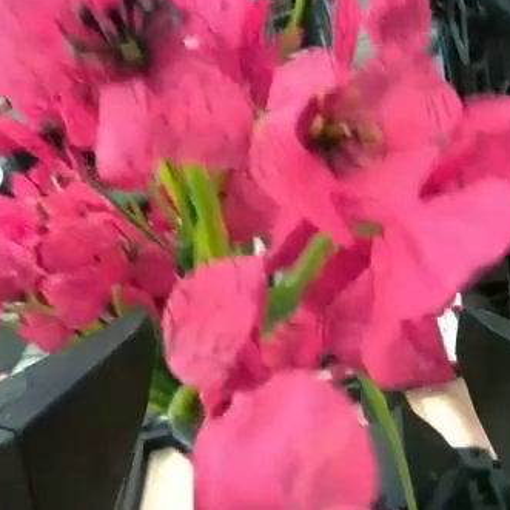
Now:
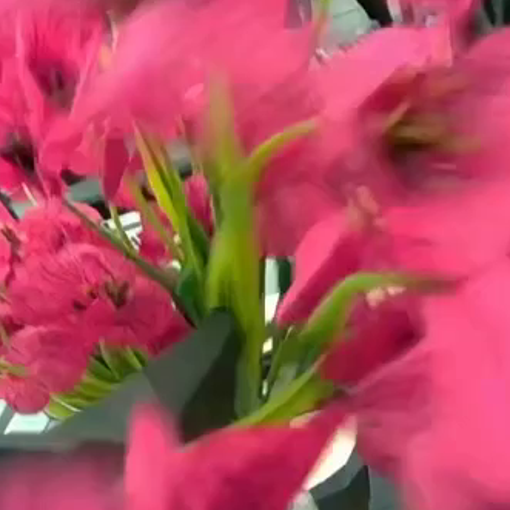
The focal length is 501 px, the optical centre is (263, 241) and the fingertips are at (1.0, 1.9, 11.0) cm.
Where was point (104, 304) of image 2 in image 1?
[119, 258]
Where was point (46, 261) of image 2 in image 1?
[74, 222]
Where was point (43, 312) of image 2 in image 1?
[70, 261]
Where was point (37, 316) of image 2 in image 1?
[65, 265]
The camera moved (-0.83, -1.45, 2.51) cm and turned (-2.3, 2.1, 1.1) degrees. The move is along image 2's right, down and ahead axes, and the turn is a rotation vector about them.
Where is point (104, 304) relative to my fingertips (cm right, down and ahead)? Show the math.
In image 1: (119, 258)
Lens distortion: small
Corrected for the turn = (119, 258) rotated by (2.3, -2.1, -1.1) degrees = (99, 241)
Disparity in y = 241 - 304 = -63 px
Pixels from centre = 241 - 241 = 0 px
Depth = (focal length * move down - pixels from centre * move ahead) / disparity = (501 * (-1.45) - 0 * 2.51) / (-63) = (-726.45 - 0) / (-63) = -726.45 / (-63) = 11.5 cm
Right of the camera = (x - centre x) * depth / focal length = (104 - 263) * 11.5 / 501 = -3.6 cm
Down from the camera = (y - centre y) * depth / focal length = (304 - 241) * 11.5 / 501 = 1.4 cm
Offset = (right, down, depth) - fingertips = (-3.6, 1.4, 11.5) - (1.0, 1.9, 11.0) = (-4.6, -0.5, 0.5) cm
Between the fingers? maybe
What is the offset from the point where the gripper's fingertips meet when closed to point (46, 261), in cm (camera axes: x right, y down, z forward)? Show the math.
In image 1: (74, 222)
Lens distortion: small
Corrected for the turn = (74, 222) rotated by (2.3, -2.1, -1.1) degrees = (52, 205)
Disparity in y = 205 - 261 = -56 px
Pixels from centre = 205 - 241 = -36 px
Depth = (focal length * move down - pixels from centre * move ahead) / disparity = (501 * (-1.45) - (-36) * 2.51) / (-56) = (-726.45 - (-90.36)) / (-56) = -636.09 / (-56) = 11.4 cm
Right of the camera = (x - centre x) * depth / focal length = (46 - 263) * 11.4 / 501 = -4.9 cm
Down from the camera = (y - centre y) * depth / focal length = (261 - 241) * 11.4 / 501 = 0.5 cm
Offset = (right, down, depth) - fingertips = (-4.9, 0.5, 11.4) - (1.0, 1.9, 11.0) = (-5.9, -1.4, 0.4) cm
Between the fingers? no
